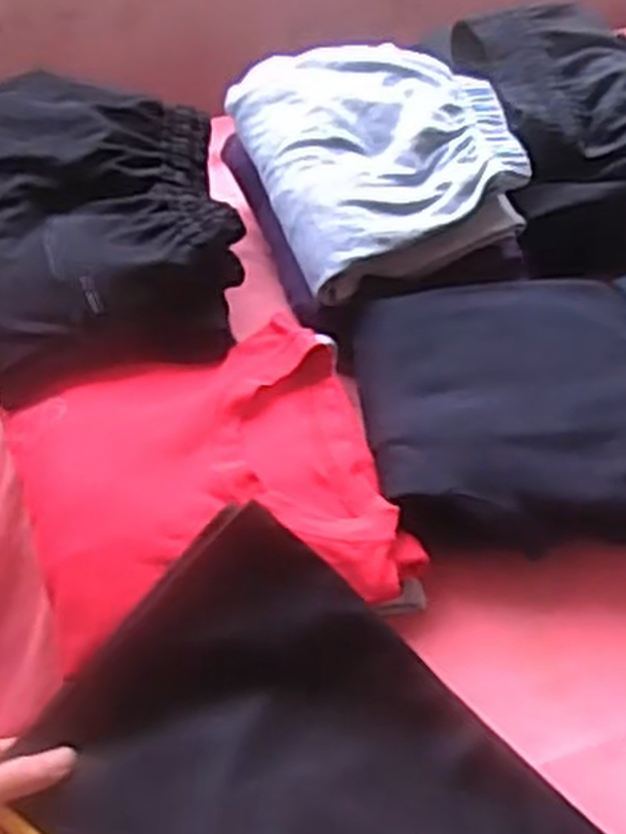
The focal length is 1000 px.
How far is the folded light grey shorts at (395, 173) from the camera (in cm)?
77.5
